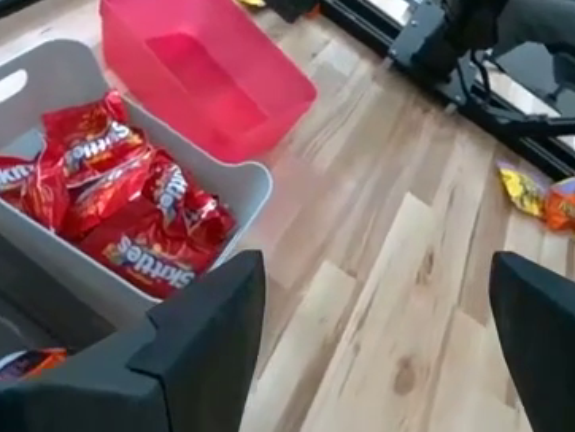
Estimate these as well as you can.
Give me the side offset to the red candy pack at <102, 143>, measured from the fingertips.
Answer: 18.7 cm to the left
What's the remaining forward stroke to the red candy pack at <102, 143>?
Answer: 27.5 cm
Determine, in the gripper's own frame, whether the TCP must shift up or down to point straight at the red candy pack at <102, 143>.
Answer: down
